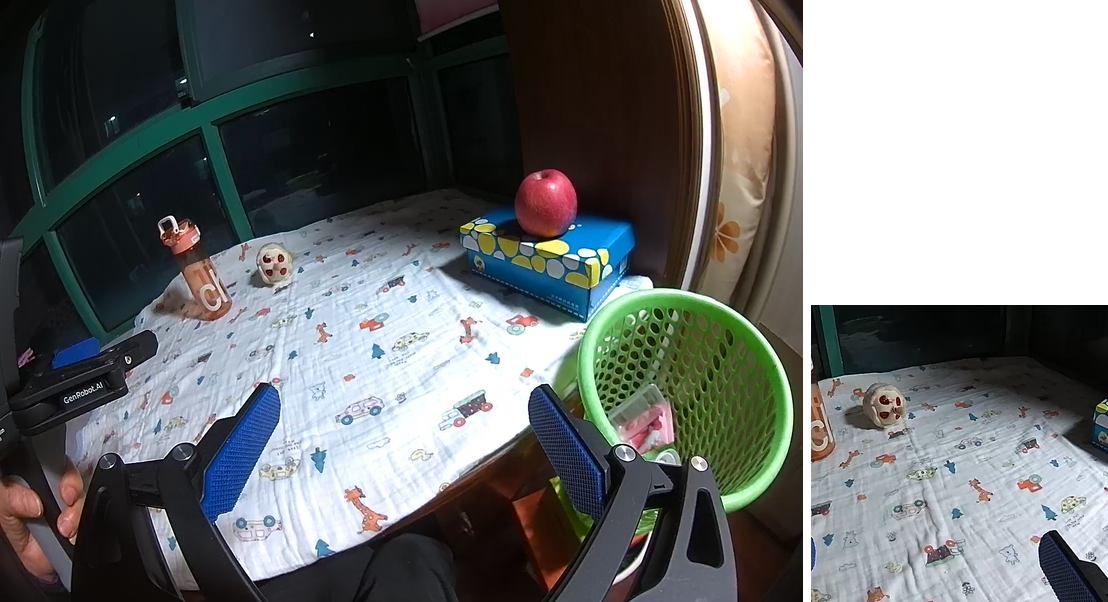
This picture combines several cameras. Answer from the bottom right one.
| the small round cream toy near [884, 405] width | 93 millimeters |
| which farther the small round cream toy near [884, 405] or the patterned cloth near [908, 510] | the small round cream toy |
